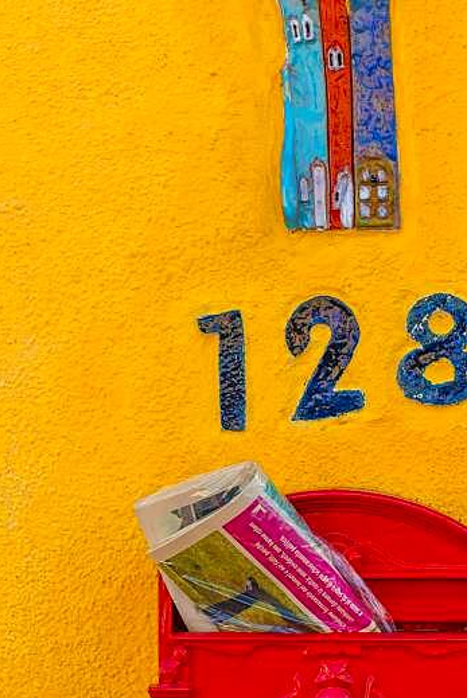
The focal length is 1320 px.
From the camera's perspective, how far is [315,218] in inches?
92.4

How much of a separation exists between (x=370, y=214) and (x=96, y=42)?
0.58 metres

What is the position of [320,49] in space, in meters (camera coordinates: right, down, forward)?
(0.15, -0.53, 2.38)

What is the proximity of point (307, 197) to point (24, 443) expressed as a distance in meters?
0.66

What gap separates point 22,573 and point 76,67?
91 centimetres

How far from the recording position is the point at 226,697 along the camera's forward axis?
1.88 metres

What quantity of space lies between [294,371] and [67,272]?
0.44m

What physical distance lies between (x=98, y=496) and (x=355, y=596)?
572 millimetres

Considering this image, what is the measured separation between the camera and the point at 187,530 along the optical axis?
181cm

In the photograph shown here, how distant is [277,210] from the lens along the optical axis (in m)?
2.36

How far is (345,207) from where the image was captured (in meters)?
2.35

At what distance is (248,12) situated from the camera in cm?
241

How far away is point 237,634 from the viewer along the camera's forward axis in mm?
1884

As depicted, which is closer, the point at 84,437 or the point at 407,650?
the point at 407,650

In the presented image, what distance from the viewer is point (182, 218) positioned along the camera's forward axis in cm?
236

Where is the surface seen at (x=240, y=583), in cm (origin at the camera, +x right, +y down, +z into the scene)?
(1, 33, 186)

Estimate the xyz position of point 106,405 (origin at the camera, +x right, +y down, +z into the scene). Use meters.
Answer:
(-0.22, 0.10, 2.32)

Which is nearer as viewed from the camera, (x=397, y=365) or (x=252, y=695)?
(x=252, y=695)

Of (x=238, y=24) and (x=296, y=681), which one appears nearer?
(x=296, y=681)

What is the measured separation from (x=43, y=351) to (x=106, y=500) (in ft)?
0.95

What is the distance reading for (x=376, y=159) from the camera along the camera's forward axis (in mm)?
2358
